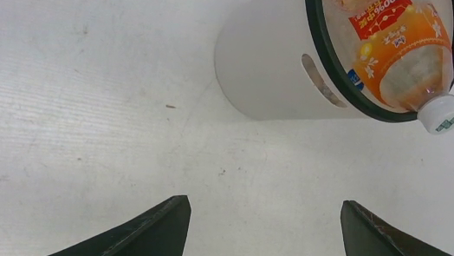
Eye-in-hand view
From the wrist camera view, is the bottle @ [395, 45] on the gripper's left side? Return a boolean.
False
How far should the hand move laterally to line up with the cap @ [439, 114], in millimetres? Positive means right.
128
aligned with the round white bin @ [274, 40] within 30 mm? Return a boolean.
False
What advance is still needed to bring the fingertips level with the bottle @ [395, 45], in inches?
6.1
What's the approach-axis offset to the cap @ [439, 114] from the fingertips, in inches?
4.4
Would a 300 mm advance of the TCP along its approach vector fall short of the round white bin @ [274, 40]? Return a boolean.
False
